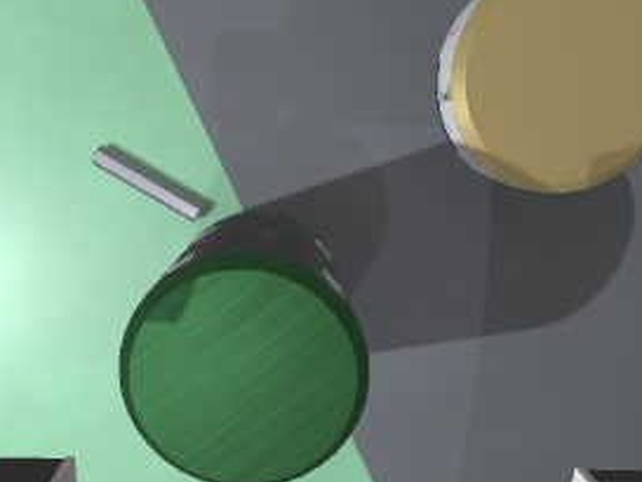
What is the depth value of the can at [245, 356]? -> ~18.0 cm
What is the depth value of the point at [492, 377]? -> ~30.2 cm
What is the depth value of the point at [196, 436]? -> ~18.3 cm
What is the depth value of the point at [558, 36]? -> ~24.6 cm
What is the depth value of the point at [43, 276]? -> ~28.4 cm
